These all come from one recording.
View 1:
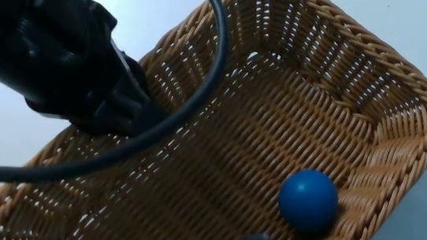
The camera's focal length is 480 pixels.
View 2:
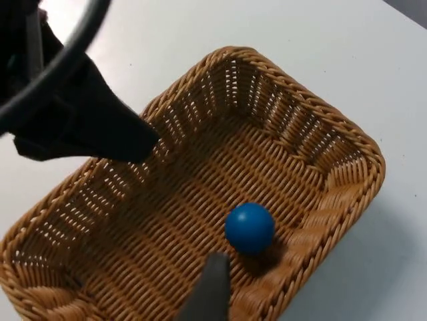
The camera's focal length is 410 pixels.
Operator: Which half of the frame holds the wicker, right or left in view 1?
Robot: left
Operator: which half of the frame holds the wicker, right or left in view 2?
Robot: left
